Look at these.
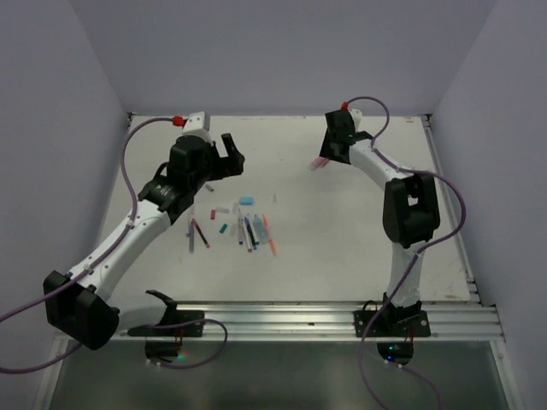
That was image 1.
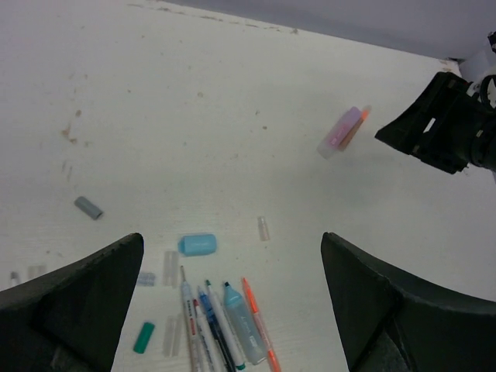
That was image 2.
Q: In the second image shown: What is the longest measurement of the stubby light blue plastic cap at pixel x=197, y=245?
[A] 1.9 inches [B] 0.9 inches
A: A
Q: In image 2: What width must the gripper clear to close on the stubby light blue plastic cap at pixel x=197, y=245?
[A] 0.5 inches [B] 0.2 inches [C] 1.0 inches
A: C
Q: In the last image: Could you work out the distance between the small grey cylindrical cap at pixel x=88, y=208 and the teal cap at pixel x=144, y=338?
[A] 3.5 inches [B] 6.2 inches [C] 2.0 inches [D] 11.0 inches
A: B
